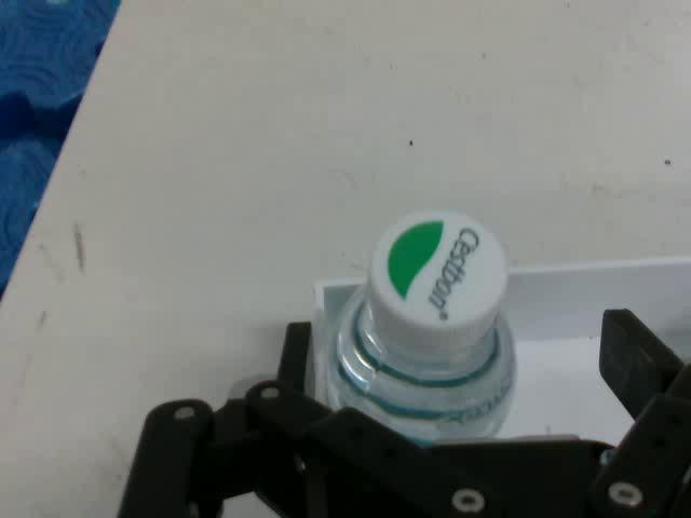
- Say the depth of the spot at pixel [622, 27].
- approximately 458 mm
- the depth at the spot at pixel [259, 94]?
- approximately 440 mm
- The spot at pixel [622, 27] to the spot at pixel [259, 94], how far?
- approximately 256 mm
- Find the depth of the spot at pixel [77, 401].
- approximately 335 mm
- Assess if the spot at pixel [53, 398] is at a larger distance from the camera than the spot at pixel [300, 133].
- no
